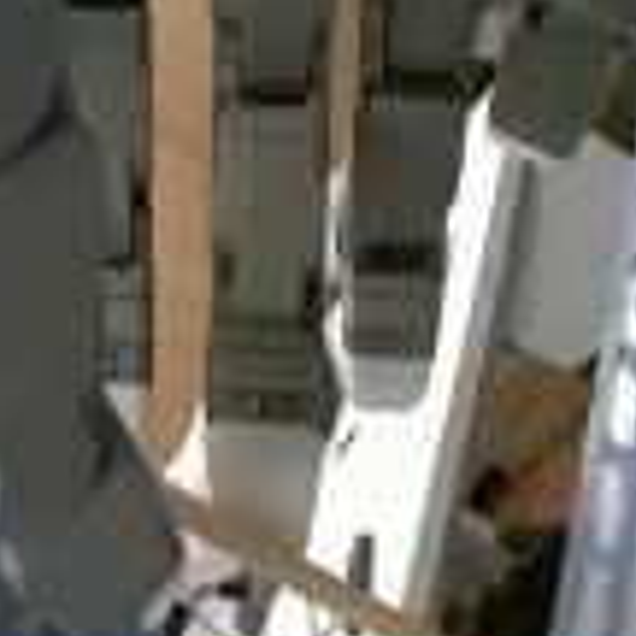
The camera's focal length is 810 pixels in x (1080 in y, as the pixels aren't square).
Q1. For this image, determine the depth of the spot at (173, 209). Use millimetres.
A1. The depth is 2589 millimetres.

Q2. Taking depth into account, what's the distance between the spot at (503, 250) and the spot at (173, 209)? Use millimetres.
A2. I'd say 2065 millimetres.

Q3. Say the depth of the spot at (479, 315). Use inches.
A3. About 23.8 inches.

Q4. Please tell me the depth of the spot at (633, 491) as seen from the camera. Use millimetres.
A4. I'd say 240 millimetres.

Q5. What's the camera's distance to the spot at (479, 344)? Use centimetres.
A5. Looks like 59.9 centimetres.

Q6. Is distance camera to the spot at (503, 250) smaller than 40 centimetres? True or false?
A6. false

